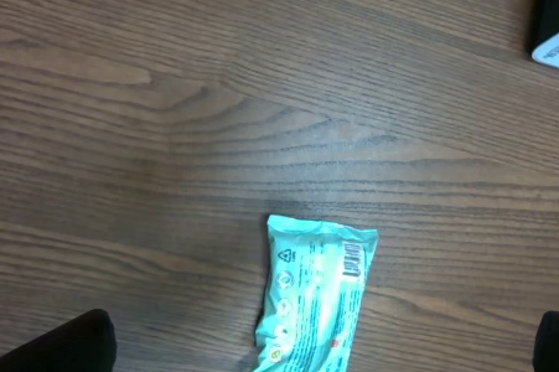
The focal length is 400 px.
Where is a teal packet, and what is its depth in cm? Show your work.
Pixel: (321, 251)
Edge pixels: (264, 304), (357, 319)
Span in the image = sqrt((357 - 264)^2 + (319 - 304)^2) = 94 px
Physical span ≈ 6.7 cm
Distance from the camera = focal length * physical span / span in the image = 400 * 6.7 / 94 = 28.5 cm
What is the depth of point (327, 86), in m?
0.31
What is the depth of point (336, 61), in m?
0.31
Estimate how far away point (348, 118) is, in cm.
31.0
